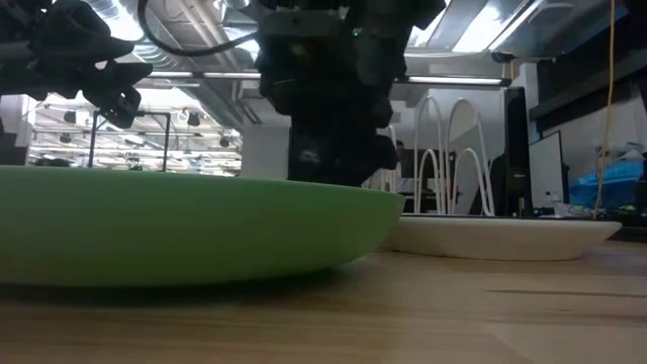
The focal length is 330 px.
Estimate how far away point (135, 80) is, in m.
0.360
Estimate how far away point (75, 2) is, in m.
0.364
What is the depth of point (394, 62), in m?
0.256
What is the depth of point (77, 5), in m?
0.369
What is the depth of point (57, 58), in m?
0.315
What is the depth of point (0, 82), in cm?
35.8
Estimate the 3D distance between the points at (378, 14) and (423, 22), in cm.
7.3
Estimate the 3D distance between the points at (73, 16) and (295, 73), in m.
0.295
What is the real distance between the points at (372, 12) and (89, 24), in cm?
34.4
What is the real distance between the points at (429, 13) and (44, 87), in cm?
40.3
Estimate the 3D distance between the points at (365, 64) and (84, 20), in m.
0.351
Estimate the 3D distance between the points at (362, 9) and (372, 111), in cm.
7.8
